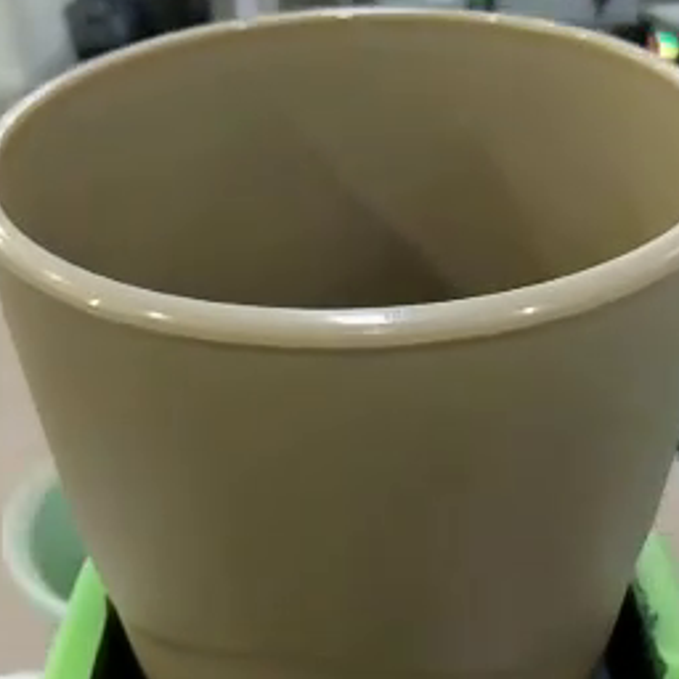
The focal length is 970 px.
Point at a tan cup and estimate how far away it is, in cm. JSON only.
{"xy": [356, 279], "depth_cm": 14.0}
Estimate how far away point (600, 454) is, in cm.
7.8
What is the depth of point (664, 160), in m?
0.103
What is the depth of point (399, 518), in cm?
7.4
